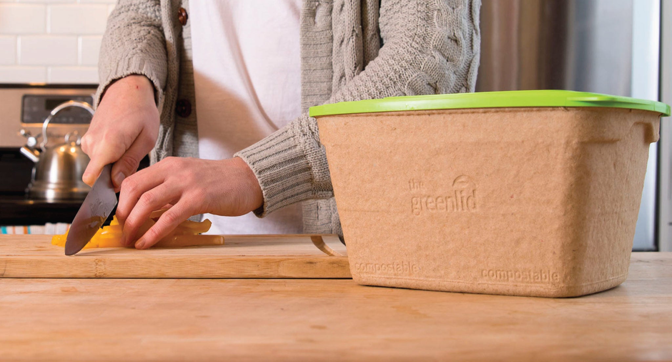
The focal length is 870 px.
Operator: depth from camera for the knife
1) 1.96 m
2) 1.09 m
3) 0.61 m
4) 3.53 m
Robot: 2
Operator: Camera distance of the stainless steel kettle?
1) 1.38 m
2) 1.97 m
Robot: 2
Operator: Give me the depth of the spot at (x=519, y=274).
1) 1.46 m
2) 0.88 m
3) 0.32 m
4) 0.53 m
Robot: 2
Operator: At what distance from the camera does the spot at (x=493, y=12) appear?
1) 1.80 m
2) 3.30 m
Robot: 1
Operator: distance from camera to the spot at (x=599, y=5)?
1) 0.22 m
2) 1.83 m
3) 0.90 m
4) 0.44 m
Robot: 2
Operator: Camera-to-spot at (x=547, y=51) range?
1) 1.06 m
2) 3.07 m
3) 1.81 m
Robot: 3
